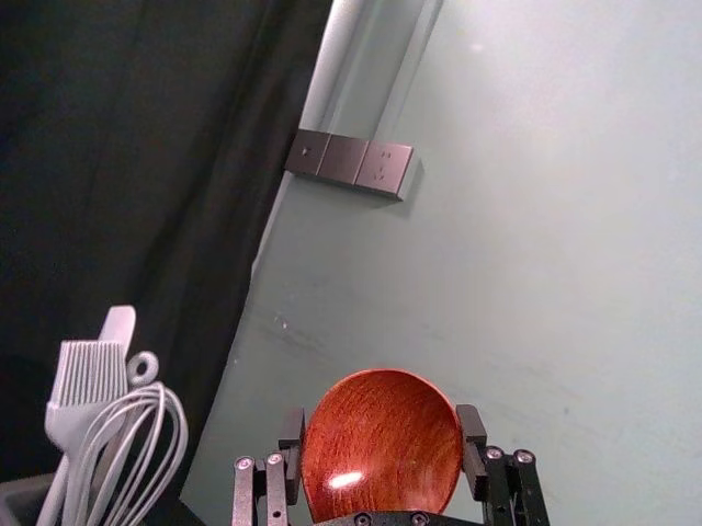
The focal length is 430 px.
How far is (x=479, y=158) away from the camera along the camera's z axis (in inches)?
28.30

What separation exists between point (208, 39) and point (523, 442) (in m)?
0.836

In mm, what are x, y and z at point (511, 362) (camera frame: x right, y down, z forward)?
(240, 147, 641)

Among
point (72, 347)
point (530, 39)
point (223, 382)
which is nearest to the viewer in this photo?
point (72, 347)

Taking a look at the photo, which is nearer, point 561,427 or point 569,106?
point 561,427

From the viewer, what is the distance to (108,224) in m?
0.735

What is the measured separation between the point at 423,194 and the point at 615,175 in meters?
0.290

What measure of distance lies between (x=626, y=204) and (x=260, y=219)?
64.3 centimetres

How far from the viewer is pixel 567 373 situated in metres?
0.604

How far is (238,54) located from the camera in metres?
0.797

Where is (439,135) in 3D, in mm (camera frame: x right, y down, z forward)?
(157, -228, 762)

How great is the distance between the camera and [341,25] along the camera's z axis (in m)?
0.886

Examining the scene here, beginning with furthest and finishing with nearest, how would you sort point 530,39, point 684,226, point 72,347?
point 530,39 → point 684,226 → point 72,347

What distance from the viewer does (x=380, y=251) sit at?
78.1 cm

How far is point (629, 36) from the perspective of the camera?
2.087ft

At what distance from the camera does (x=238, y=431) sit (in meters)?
0.863

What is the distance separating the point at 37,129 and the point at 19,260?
201mm

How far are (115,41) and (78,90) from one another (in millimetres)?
99

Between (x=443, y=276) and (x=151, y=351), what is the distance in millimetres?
580

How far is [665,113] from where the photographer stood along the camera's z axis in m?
0.598

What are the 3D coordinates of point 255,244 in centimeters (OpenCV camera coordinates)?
(-19.7, -4.0, 89.5)

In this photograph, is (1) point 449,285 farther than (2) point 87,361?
Yes

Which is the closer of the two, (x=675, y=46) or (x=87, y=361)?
(x=87, y=361)
